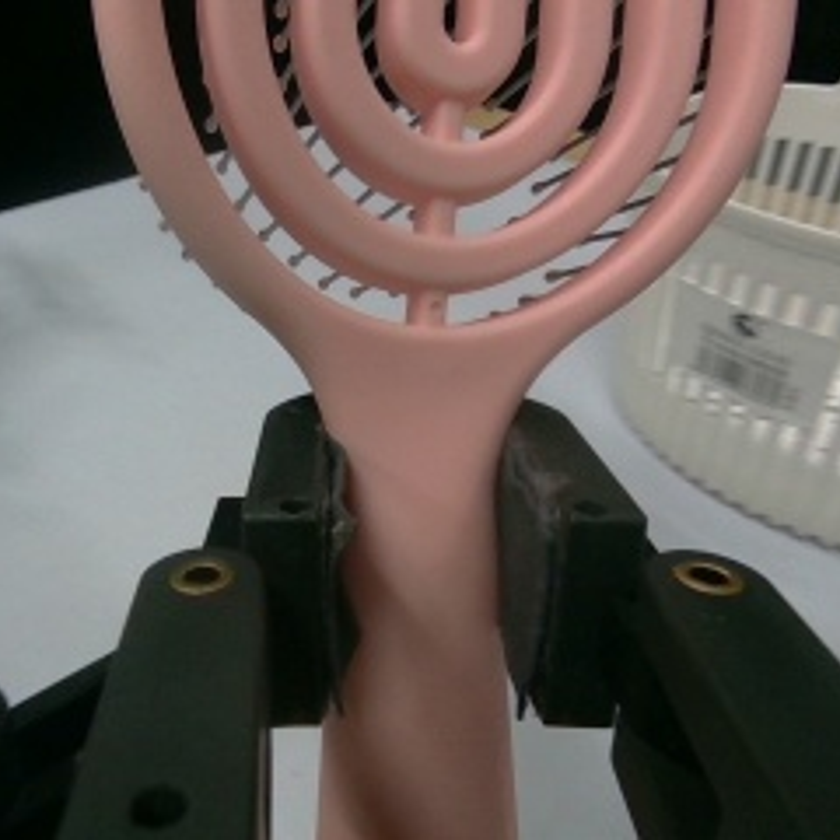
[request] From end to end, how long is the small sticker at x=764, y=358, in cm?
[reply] That's around 4.6 cm.
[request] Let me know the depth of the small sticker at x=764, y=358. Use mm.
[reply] Around 210 mm.
